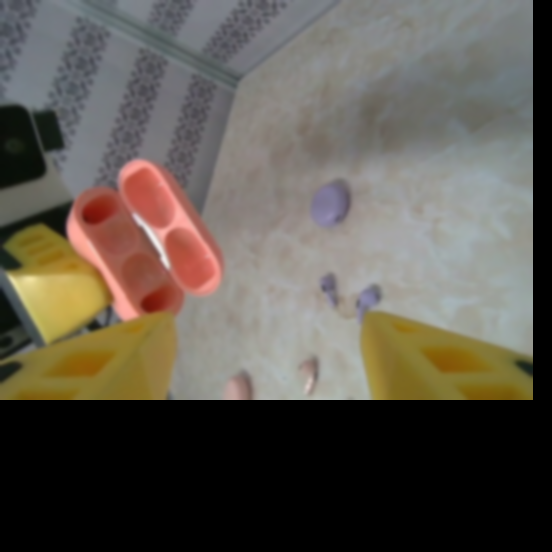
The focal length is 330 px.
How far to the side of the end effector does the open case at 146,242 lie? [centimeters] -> left: 4.8
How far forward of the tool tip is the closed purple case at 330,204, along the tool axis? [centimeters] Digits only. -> 25.1
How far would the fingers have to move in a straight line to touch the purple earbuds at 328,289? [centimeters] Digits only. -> 25.8
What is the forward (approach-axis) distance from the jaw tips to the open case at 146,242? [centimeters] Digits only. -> 4.2
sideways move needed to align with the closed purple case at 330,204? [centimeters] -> right: 6.9
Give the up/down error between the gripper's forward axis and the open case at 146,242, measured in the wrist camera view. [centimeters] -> up: 0.2
